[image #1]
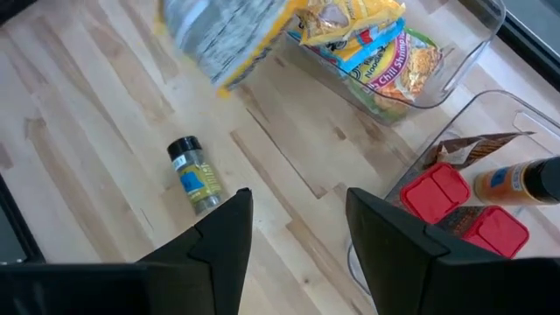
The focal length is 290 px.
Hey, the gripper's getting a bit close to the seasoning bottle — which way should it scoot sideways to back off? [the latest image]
Left
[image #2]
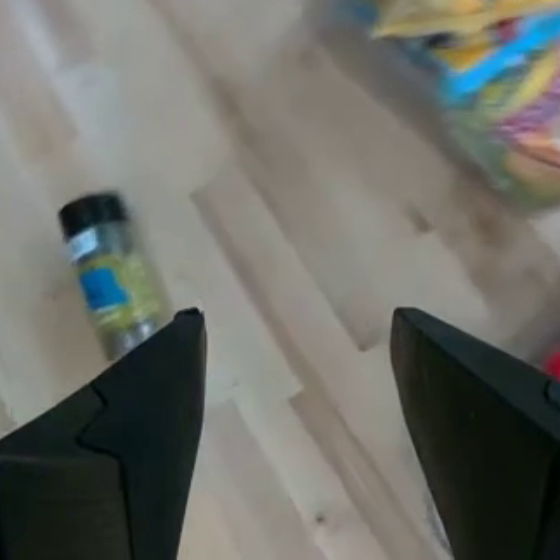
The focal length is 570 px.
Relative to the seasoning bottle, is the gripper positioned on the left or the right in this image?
Right
